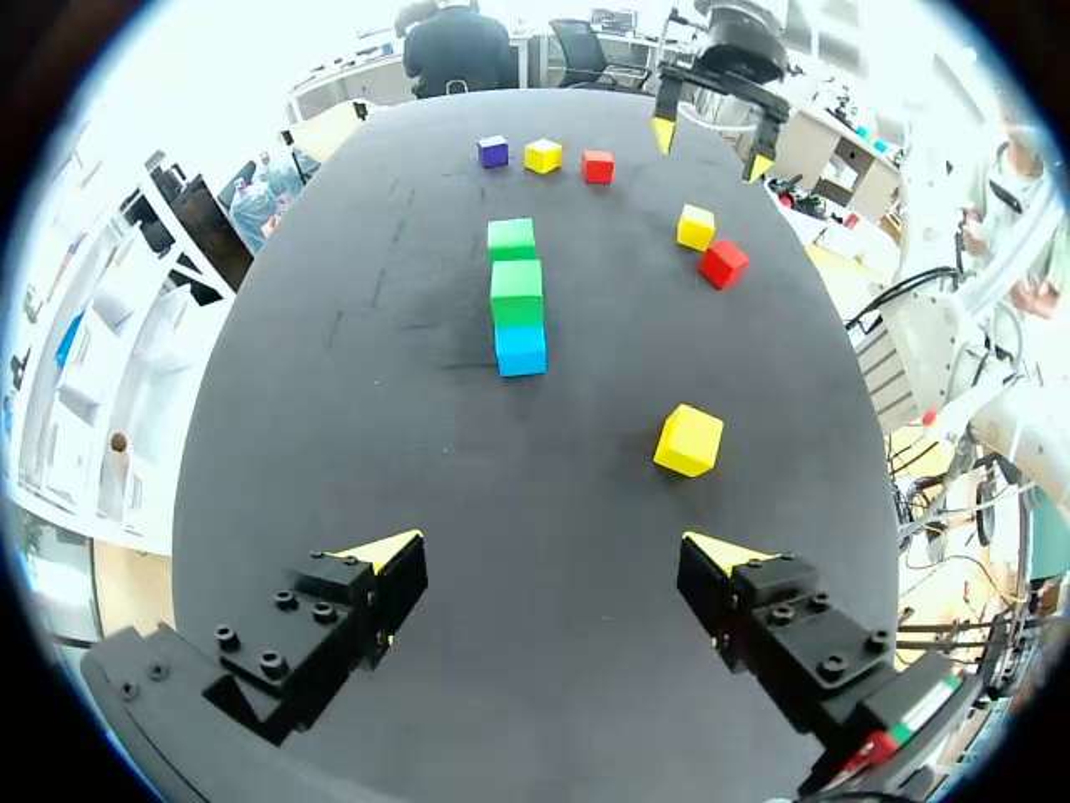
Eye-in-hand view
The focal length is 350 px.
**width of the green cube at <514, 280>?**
roughly 1.2 inches

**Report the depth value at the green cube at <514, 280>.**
Roughly 7.7 inches.

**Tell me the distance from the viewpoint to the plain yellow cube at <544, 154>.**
It's 12.3 inches away.

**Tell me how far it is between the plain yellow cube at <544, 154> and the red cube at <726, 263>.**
Straight line: 9.0 inches.

